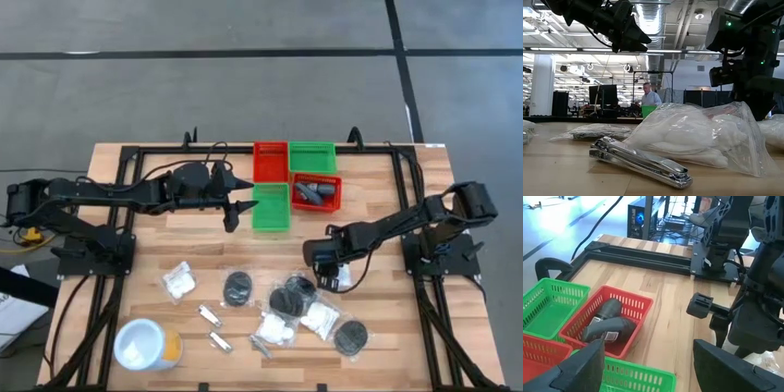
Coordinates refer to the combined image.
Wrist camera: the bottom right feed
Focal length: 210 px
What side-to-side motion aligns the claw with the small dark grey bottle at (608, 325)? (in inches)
2.0 in left.
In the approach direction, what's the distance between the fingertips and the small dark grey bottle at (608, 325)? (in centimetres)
20.9 cm.
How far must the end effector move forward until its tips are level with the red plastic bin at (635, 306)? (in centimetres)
30.2 cm.
